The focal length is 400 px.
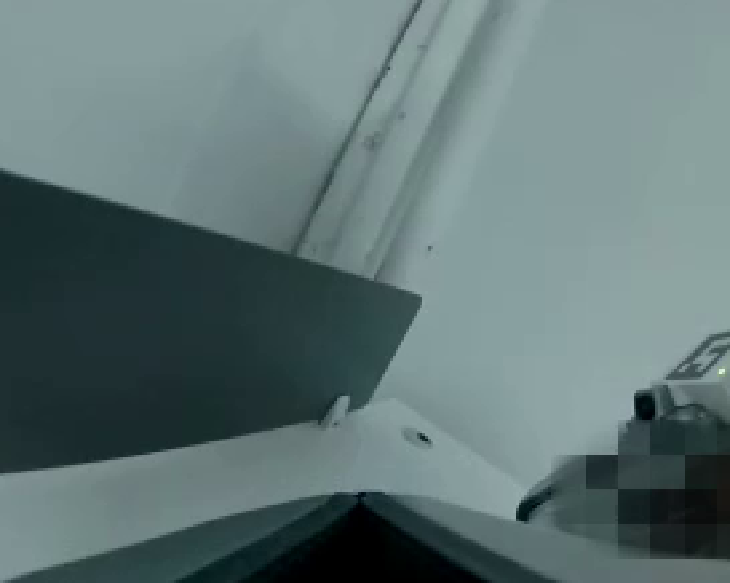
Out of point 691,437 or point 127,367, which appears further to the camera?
point 127,367

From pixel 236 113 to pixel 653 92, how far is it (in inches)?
39.52

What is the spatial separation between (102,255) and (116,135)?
171 mm

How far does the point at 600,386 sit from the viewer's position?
0.849 m

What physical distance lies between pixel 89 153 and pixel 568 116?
0.999 metres

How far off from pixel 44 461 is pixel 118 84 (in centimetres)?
37.8

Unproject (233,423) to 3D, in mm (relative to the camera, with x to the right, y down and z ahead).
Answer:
(-178, 180, 516)

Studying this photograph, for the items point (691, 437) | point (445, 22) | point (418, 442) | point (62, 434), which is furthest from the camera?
point (418, 442)

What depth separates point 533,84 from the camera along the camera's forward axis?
0.925 metres

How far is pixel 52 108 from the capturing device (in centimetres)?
30.7

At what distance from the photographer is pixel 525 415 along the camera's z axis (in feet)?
2.974

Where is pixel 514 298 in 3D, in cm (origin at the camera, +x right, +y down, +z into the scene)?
(35.4, 1.4, 92.3)

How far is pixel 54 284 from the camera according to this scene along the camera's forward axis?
259 mm

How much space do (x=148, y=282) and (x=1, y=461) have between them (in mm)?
213

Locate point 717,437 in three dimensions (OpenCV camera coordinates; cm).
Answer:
(21.7, 8.7, 19.3)

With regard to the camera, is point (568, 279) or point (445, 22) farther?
point (568, 279)

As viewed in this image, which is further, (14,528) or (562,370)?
(562,370)

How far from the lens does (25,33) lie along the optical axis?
0.846ft

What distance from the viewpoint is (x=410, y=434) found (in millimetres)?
862

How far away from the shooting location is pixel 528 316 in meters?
0.911

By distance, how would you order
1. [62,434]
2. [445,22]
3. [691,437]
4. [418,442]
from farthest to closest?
[418,442] → [445,22] → [62,434] → [691,437]

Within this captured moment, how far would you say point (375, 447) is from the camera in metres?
0.726

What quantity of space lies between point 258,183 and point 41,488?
17.94 inches
